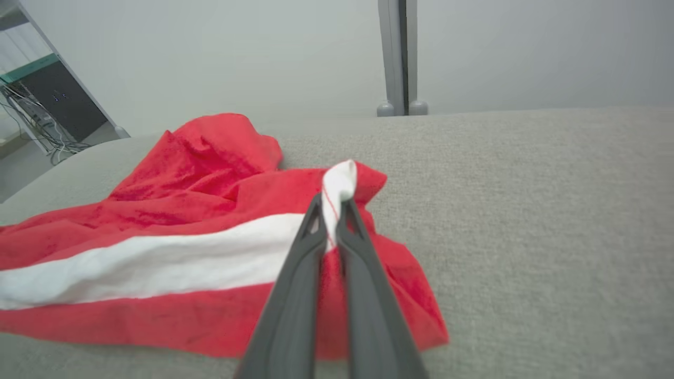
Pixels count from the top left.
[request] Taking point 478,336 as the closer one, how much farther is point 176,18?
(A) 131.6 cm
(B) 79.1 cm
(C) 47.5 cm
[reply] C
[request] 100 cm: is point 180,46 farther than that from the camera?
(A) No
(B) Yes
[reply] A
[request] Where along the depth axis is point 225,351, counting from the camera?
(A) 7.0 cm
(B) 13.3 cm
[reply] B
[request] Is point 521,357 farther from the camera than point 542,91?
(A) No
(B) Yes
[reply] A
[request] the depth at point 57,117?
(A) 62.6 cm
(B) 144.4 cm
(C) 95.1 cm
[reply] B
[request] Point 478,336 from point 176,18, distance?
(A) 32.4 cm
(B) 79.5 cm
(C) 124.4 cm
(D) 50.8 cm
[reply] B
